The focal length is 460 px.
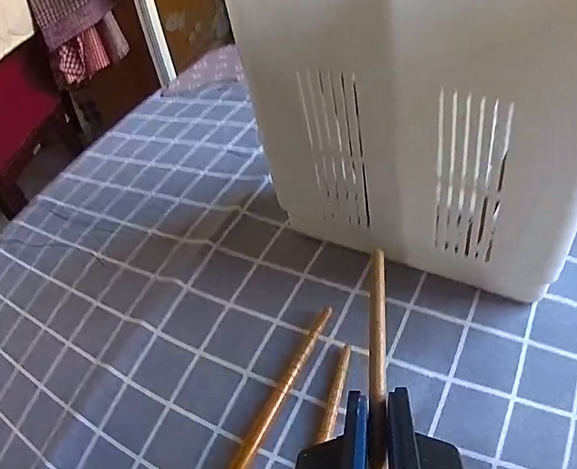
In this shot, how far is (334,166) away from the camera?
0.612 ft

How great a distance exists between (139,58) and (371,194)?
1204mm

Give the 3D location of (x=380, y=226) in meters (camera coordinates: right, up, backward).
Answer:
(0.040, 0.004, -0.197)

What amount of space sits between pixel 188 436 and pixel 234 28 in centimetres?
15.9

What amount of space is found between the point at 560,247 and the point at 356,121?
0.292ft

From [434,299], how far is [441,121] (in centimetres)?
8.5

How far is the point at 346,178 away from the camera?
188mm

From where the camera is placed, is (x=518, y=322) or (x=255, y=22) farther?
(x=518, y=322)

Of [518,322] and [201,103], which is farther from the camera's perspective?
[201,103]

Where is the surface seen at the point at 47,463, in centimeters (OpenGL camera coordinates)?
(-11.7, -9.8, -17.3)

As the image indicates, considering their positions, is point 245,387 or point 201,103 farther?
point 201,103

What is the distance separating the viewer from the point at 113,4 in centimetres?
107.7

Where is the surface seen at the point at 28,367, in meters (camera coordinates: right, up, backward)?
(-0.145, -0.065, -0.215)

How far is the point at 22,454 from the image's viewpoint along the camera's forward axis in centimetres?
17.9

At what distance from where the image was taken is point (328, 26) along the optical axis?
0.139 metres

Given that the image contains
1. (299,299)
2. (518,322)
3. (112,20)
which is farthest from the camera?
(112,20)

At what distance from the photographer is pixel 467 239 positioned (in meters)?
0.173

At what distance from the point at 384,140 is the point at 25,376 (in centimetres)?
21.3

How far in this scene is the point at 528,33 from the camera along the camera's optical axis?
0.103m

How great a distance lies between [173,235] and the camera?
0.851 ft

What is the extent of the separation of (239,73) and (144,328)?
27.0 centimetres

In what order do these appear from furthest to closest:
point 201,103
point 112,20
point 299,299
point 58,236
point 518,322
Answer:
point 112,20 > point 201,103 > point 58,236 > point 299,299 > point 518,322

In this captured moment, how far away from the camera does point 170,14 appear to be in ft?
3.928
